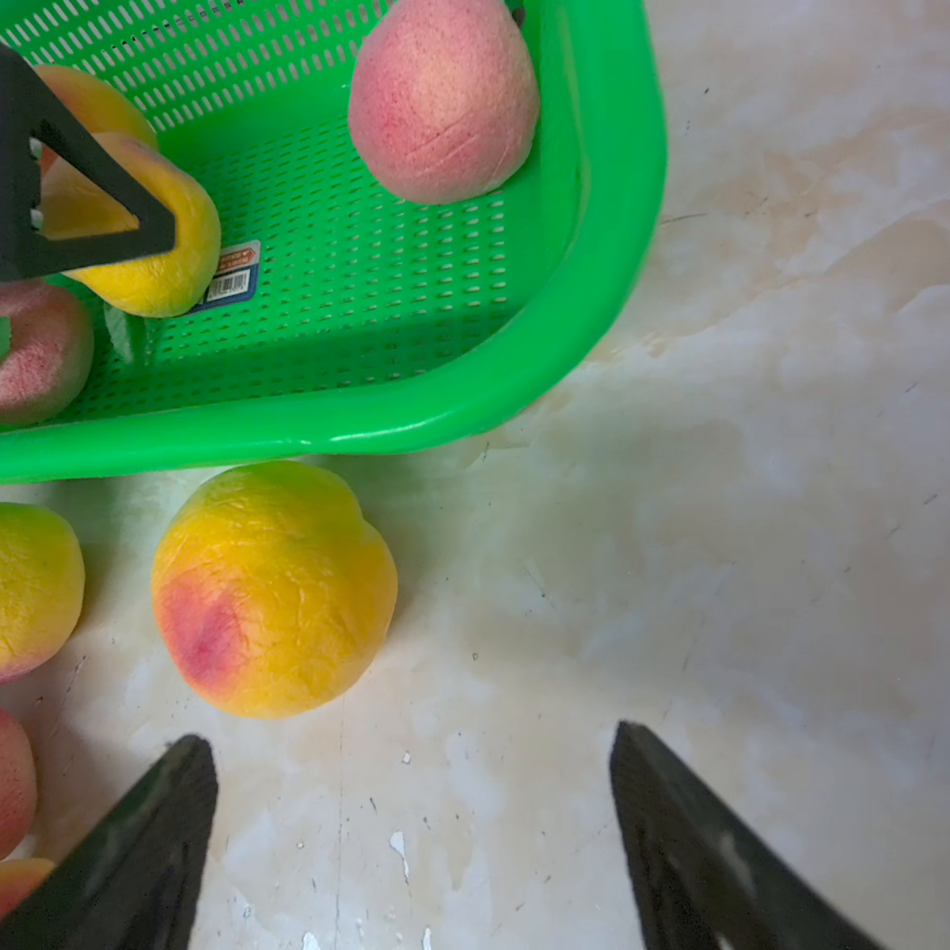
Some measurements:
**Question:** Up or down relative to the camera picture to get the arm pointing at the green basket @ <415, 321>?
**Answer:** up

**Question:** How far must you still advance to be level with the green basket @ <415, 321>?
**Answer:** roughly 17.8 centimetres

